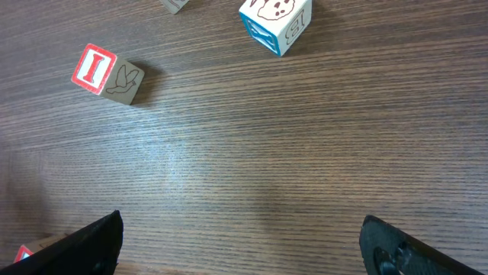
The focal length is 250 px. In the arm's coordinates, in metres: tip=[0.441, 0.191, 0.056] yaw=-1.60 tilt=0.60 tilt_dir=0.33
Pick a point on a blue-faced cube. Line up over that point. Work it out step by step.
Blue-faced cube: pixel (276, 21)
Where the gripper would land: (265, 204)
Error right in the image ~ 0.011 m
Error up in the image ~ 0.103 m
Image right, in the arm's axes = (cos(yaw), sin(yaw)) = (cos(-1.60), sin(-1.60)) = (-0.029, -1.000)
Image up, in the arm's axes = (-sin(yaw), cos(yaw)) = (1.000, -0.029)
Move = error right * image right + error up * image up = 0.011 * (-0.029, -1.000) + 0.103 * (1.000, -0.029) = (0.103, -0.014) m
Goal = tip + move = (0.441, 0.191) + (0.103, -0.014) = (0.544, 0.177) m
Distance to move = sqrt(0.103**2 + (-0.014)**2) = 0.104 m
Already lined up (within 0.02 m)? 0.104 >= 0.02, so no
